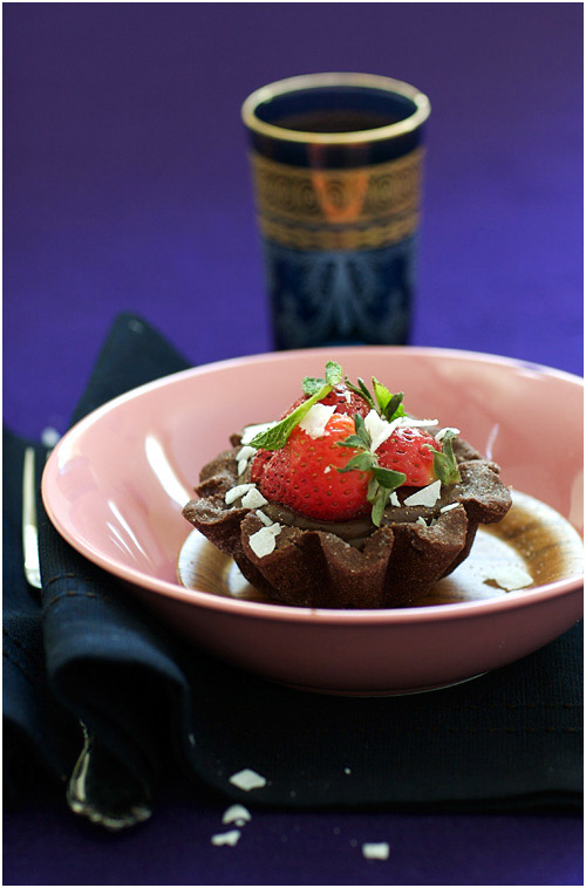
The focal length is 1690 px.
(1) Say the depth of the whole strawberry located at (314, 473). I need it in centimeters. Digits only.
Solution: 46.7
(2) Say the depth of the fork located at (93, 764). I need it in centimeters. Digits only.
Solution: 45.2
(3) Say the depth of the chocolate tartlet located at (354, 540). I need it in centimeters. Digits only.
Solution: 46.9
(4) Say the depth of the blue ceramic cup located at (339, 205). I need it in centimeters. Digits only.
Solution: 63.6
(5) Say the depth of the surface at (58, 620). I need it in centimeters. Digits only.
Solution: 45.3
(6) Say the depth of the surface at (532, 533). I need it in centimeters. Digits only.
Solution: 52.7
